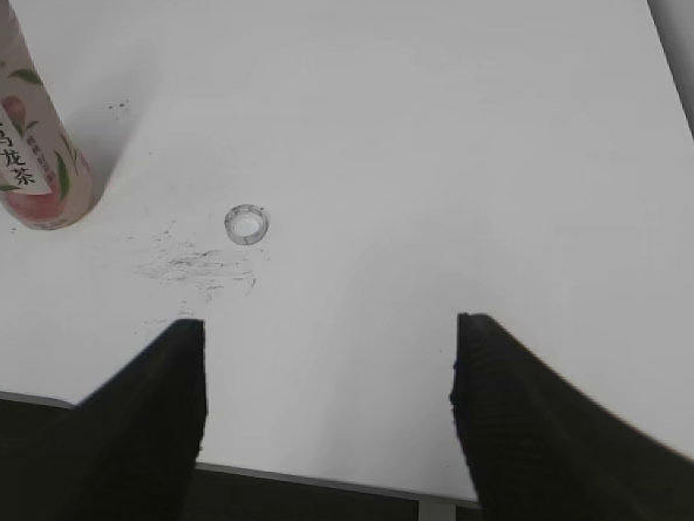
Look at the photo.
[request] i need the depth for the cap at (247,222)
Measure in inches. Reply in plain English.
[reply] The camera sees the cap at (247,222) at a depth of 17.1 inches.
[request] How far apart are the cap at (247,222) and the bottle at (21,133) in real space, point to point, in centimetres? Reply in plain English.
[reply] Straight-line distance, the cap at (247,222) to the bottle at (21,133): 15.8 centimetres.
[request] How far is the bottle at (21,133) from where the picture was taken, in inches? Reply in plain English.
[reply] From where the picture was taken, the bottle at (21,133) is about 14.1 inches away.
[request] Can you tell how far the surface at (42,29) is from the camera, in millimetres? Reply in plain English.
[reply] Relative to the camera, the surface at (42,29) sits at a depth of 559 millimetres.
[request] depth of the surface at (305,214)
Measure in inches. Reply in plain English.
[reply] The distance from the camera to the surface at (305,214) is 17.4 inches.
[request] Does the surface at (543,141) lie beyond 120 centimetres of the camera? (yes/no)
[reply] No
